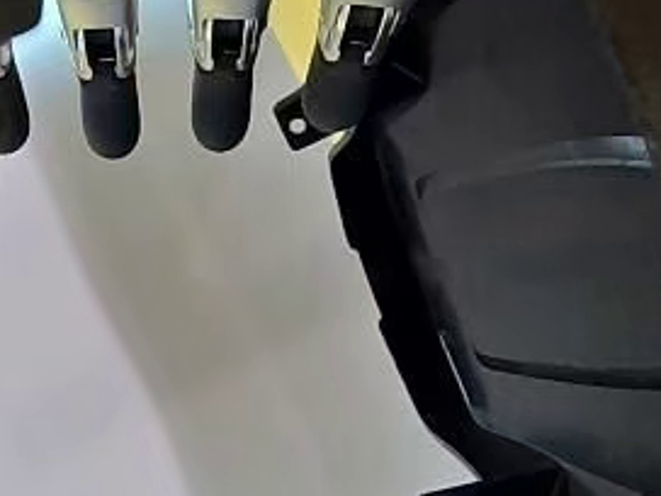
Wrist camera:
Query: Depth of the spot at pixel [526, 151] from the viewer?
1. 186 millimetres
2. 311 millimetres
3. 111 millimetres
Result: 1.
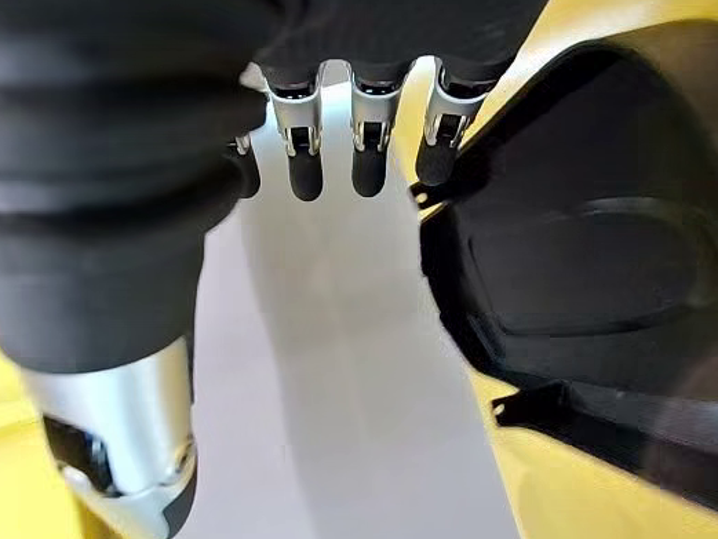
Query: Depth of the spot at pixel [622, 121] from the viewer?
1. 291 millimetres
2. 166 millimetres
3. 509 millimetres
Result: 2.
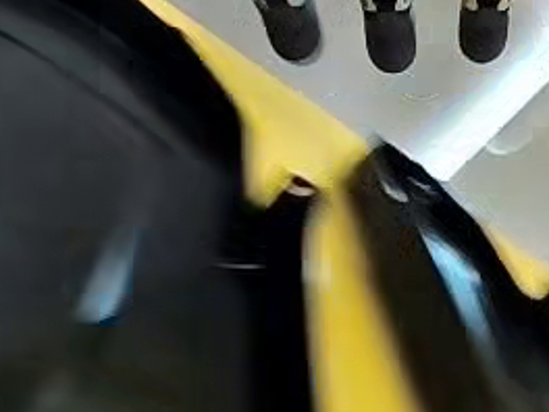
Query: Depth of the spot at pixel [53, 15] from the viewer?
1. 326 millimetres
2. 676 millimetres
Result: 1.
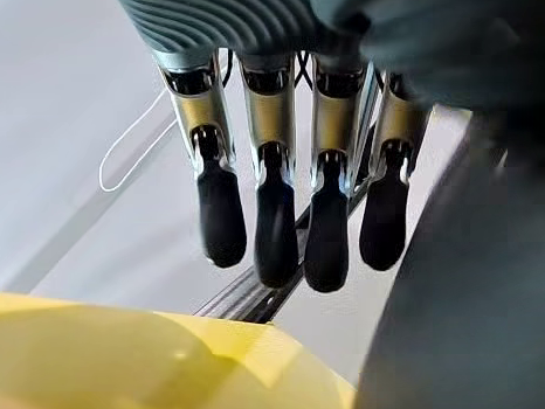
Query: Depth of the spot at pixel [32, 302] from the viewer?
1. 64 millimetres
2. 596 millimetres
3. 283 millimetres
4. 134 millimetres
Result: 4.
